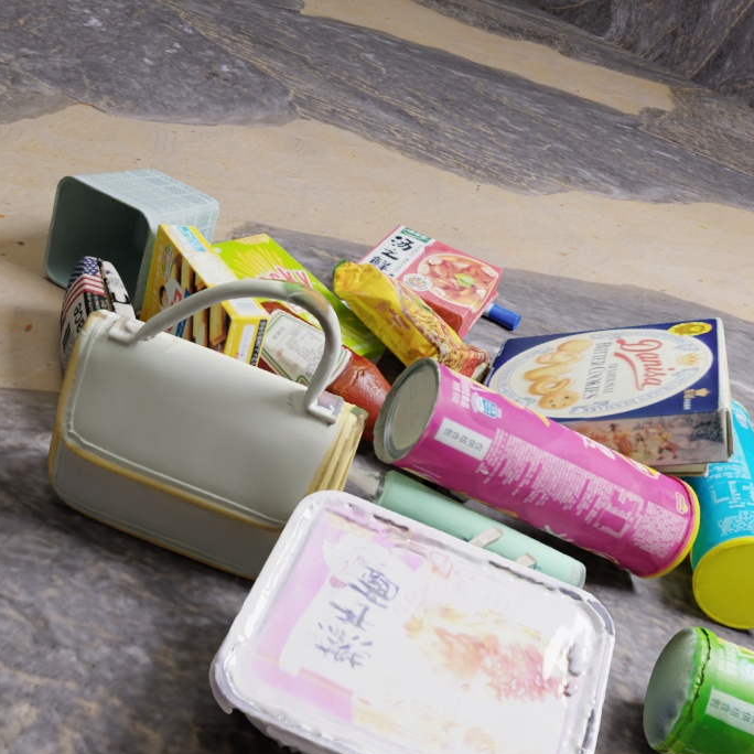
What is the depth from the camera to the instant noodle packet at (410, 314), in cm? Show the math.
Edges: (338, 264), (479, 381)
Real span parallel to the image plane ~ 15.0 cm
Span in pixels = sqrt((479 - 338)**2 + (381 - 264)**2) = 183 px
Focal length ~ 1010 px
Depth = focal length * real span / span in pixels = 1010 * 15.0 / 183 = 82.8 cm
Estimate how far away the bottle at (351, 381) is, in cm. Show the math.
Edges: (267, 323), (386, 479)
Real span parallel to the image plane ~ 14.0 cm
Span in pixels = sqrt((386 - 267)**2 + (479 - 323)**2) = 196 px
Depth = focal length * real span / span in pixels = 1010 * 14.0 / 196 = 72.1 cm
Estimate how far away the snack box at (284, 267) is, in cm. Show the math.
Edges: (231, 240), (374, 362)
Real span parallel to the image plane ~ 15.4 cm
Span in pixels = sqrt((374 - 231)**2 + (362 - 240)**2) = 188 px
Depth = focal length * real span / span in pixels = 1010 * 15.4 / 188 = 82.7 cm
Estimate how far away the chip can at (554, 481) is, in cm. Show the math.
Edges: (384, 401), (694, 538)
Real span parallel to the image plane ~ 21.5 cm
Span in pixels = sqrt((694 - 384)**2 + (538 - 401)**2) = 339 px
Depth = focal length * real span / span in pixels = 1010 * 21.5 / 339 = 64.1 cm
